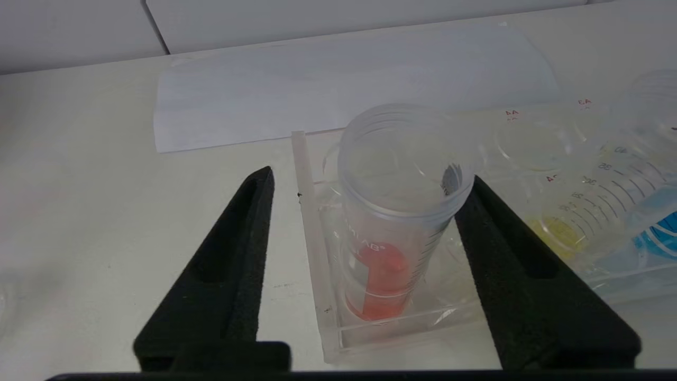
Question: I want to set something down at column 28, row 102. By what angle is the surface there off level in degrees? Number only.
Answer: 0

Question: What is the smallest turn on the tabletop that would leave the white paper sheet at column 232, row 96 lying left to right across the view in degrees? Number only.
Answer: 10

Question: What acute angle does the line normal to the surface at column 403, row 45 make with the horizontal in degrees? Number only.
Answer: 89

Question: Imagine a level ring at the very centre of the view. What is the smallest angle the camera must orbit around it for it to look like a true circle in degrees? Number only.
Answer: 32

